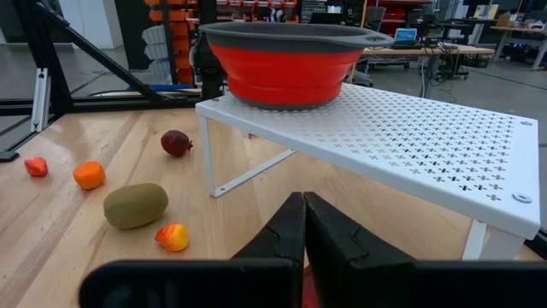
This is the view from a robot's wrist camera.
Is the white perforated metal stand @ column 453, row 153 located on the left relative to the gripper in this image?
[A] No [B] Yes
A
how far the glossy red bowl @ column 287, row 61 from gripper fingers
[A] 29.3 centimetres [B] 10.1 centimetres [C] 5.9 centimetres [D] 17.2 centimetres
D
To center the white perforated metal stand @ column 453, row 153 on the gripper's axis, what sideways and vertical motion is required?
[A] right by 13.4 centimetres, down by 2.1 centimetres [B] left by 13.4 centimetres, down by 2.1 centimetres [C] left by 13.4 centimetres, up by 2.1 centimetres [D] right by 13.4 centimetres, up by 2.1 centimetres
A
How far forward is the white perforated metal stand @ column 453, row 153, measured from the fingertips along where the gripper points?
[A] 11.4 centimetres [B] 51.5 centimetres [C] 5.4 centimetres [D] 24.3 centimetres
A
